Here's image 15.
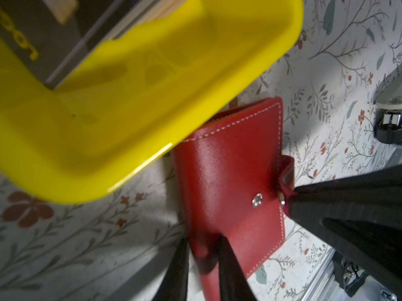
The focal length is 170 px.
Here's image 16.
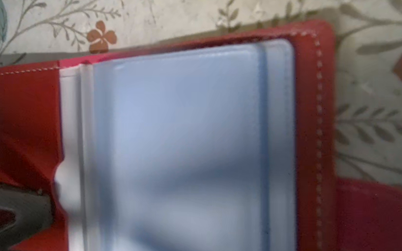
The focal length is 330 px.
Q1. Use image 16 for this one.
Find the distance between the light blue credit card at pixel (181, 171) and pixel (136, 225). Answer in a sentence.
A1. Measured point to point, the light blue credit card at pixel (181, 171) and pixel (136, 225) are 3 centimetres apart.

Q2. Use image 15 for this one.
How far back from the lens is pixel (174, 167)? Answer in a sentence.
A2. The camera's distance to pixel (174, 167) comes out to 8 centimetres.

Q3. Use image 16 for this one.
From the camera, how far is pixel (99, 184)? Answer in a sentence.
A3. Along the camera's viewing axis, pixel (99, 184) is 12 centimetres out.

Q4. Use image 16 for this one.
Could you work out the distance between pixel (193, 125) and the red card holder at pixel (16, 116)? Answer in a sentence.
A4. The real-world distance between pixel (193, 125) and the red card holder at pixel (16, 116) is approximately 9 centimetres.

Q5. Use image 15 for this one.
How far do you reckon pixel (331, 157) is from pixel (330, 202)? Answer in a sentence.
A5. A straight line from pixel (331, 157) to pixel (330, 202) would be 14 centimetres long.

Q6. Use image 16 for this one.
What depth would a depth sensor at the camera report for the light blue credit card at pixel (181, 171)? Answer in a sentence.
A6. The scene depth at the light blue credit card at pixel (181, 171) is 11 centimetres.

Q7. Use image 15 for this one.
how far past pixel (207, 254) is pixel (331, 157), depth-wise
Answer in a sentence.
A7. The difference in camera distance, pixel (331, 157) minus pixel (207, 254), is 10 centimetres.

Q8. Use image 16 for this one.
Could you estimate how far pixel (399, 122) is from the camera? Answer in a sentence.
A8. From the lens, pixel (399, 122) is about 10 centimetres away.

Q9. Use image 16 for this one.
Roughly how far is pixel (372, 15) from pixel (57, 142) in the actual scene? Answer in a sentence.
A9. The distance of pixel (372, 15) from pixel (57, 142) is about 12 centimetres.

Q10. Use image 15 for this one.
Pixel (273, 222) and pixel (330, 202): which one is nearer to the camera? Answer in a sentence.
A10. For pixel (273, 222) versus pixel (330, 202), closer to the camera is pixel (330, 202).

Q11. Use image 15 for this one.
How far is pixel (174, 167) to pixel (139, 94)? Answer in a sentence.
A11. The distance of pixel (174, 167) from pixel (139, 94) is about 3 centimetres.

